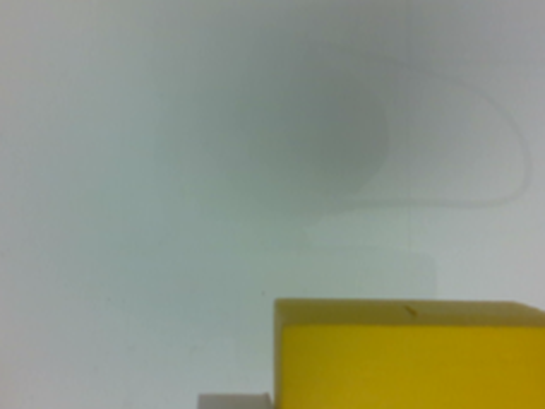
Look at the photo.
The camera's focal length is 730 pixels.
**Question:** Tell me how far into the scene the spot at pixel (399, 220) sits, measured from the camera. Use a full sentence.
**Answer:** Along the camera's viewing axis, the spot at pixel (399, 220) is 23.2 centimeters out.

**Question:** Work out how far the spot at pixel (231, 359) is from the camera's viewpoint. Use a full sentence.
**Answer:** The distance from the camera to the spot at pixel (231, 359) is 22.8 centimeters.

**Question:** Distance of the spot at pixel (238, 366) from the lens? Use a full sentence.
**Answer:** The scene depth at the spot at pixel (238, 366) is 22.8 centimeters.

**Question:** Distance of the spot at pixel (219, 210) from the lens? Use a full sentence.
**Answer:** The camera sees the spot at pixel (219, 210) at a depth of 22.7 centimeters.

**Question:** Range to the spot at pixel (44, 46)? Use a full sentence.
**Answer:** The picture puts the spot at pixel (44, 46) at a depth of 22.2 centimeters.

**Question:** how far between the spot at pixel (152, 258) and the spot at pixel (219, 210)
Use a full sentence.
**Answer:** The distance from the spot at pixel (152, 258) to the spot at pixel (219, 210) is 2.6 centimeters.

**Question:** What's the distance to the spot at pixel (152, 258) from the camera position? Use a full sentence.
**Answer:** The spot at pixel (152, 258) has a depth from the camera of 22.5 centimeters.

